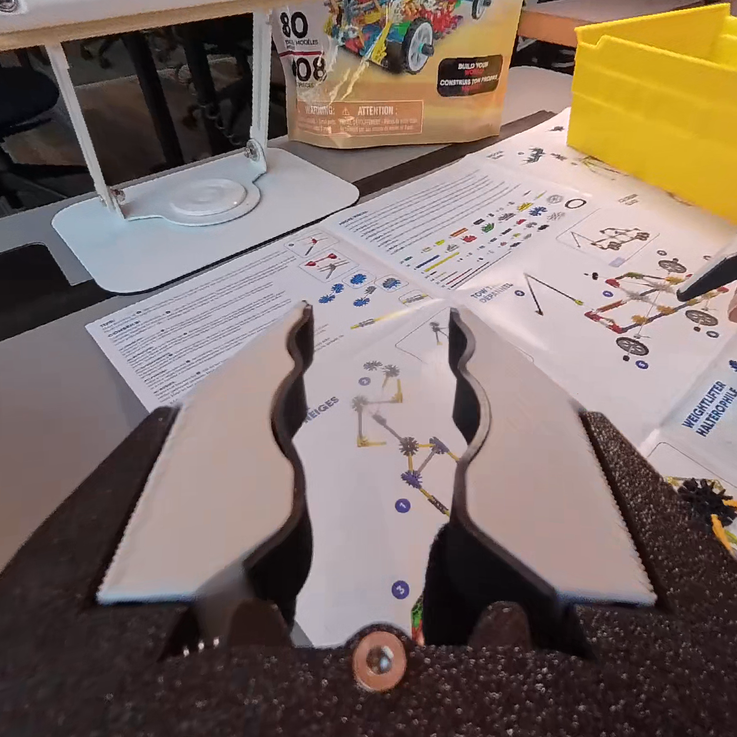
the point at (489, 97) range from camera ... 478 millimeters
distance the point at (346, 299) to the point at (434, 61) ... 288 millimeters
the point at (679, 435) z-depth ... 231 millimeters
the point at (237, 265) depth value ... 356 millimeters
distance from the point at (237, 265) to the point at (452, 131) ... 287 millimeters
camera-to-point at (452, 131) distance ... 490 millimeters
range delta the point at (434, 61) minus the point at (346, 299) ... 126 millimeters
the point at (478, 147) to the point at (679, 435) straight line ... 374 millimeters
